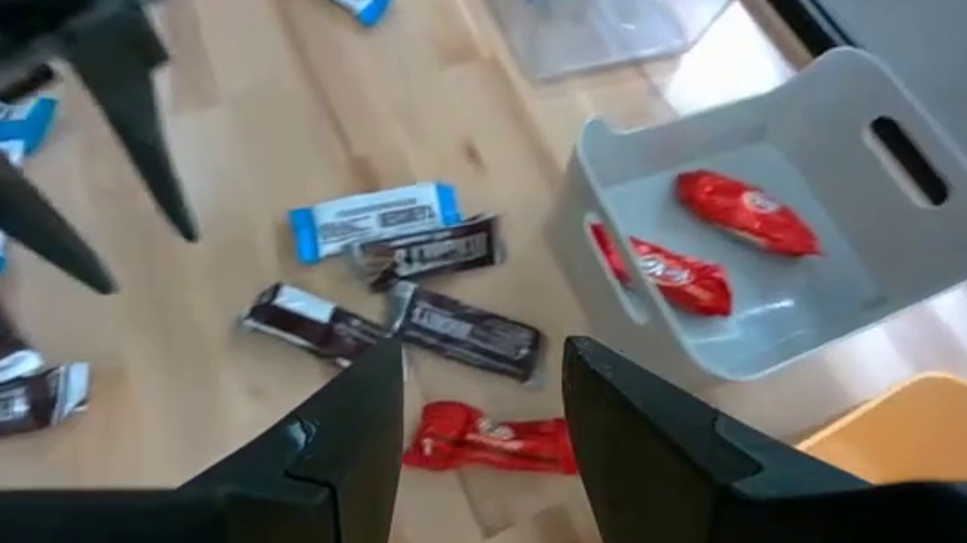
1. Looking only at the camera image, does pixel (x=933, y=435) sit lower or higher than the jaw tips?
Lower.
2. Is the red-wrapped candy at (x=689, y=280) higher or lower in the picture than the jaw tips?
Higher.
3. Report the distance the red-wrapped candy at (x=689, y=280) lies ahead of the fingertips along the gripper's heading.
~0.204 m.
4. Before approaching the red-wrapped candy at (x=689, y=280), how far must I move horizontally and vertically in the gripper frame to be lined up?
Right by 0.124 m; down by 0.063 m.
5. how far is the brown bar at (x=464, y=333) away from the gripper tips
~0.197 m.
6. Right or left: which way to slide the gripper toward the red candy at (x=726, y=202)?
Right.
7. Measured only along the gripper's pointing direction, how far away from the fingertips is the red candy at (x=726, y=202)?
~0.236 m.
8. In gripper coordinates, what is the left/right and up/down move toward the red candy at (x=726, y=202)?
Right by 0.152 m; down by 0.027 m.
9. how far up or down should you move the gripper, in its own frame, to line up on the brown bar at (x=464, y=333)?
Down by 0.082 m.
